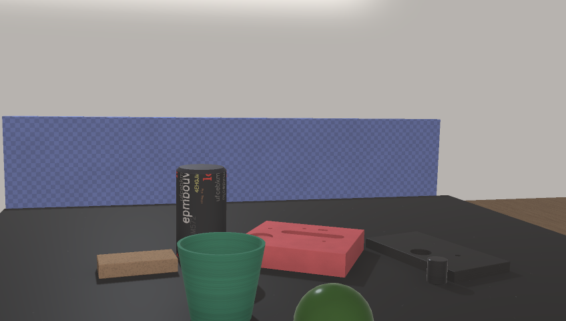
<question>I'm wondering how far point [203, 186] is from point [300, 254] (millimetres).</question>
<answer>149</answer>
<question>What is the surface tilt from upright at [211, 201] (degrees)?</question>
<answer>0</answer>
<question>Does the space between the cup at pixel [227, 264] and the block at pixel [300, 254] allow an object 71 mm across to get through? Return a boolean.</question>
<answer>true</answer>
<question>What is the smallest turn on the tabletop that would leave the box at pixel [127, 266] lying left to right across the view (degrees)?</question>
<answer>20</answer>
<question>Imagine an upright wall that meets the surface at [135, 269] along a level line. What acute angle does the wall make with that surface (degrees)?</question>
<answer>0</answer>
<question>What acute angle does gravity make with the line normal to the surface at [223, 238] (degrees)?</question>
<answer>80</answer>
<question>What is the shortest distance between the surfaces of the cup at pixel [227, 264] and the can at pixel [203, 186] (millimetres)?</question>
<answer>133</answer>
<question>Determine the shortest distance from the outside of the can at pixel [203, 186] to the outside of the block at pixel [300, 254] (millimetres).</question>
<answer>17</answer>
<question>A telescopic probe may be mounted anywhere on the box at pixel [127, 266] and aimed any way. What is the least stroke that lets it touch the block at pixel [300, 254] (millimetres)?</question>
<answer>72</answer>
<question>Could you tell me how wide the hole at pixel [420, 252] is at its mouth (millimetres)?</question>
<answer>29</answer>
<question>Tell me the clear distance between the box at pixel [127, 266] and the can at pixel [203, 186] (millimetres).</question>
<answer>9</answer>
